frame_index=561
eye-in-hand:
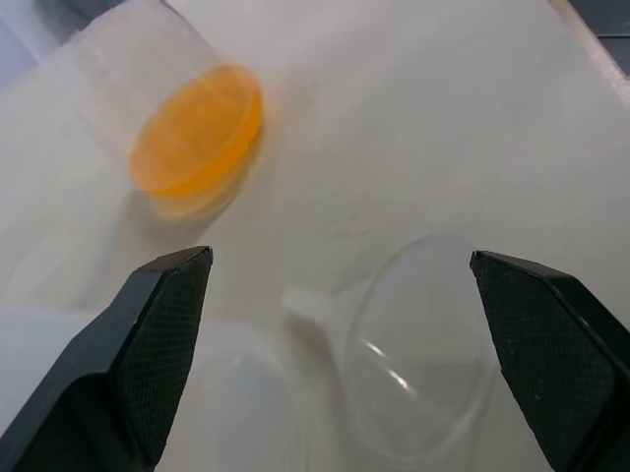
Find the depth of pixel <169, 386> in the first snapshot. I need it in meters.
0.071
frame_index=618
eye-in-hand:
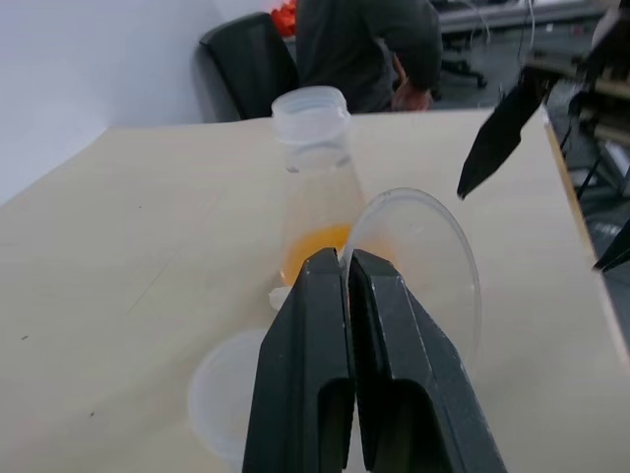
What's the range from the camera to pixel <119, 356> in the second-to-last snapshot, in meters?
0.057
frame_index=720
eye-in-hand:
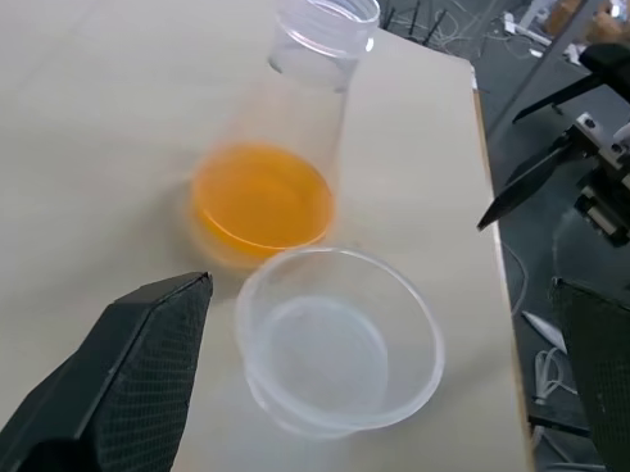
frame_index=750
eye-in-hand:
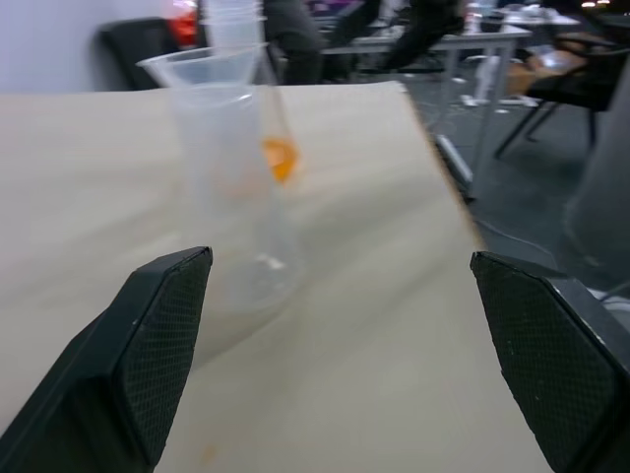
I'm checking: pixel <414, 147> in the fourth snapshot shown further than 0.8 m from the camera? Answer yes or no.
no
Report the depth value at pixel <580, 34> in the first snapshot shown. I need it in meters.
0.190
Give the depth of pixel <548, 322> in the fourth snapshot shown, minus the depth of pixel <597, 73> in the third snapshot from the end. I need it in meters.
-0.108
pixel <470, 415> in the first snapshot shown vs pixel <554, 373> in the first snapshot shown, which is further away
pixel <470, 415> in the first snapshot shown
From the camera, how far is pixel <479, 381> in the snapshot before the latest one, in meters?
0.319
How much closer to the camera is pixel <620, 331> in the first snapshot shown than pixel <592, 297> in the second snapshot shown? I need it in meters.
0.233
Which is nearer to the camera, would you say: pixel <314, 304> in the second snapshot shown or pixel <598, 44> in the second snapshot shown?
pixel <314, 304> in the second snapshot shown
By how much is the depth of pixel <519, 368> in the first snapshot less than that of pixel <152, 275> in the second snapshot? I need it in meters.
0.342
